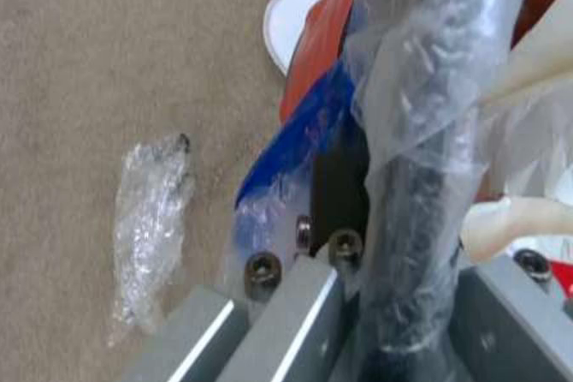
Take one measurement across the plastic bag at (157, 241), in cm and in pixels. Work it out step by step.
Actual size ~ 5.8 cm
Endpoints: (114, 233), (181, 246)
Size in pixels = sqrt((181 - 114)**2 + (246 - 233)**2) = 68 px
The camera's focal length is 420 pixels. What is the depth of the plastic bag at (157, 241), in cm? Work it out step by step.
Distance from the camera = focal length * actual size / size in pixels = 420 * 5.8 / 68 = 35.8 cm
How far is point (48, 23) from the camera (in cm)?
39.2
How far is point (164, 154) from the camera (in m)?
0.40
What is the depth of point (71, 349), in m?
0.38
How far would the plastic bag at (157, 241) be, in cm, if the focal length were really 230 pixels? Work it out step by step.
Distance from the camera = focal length * actual size / size in pixels = 230 * 5.8 / 68 = 19.6 cm
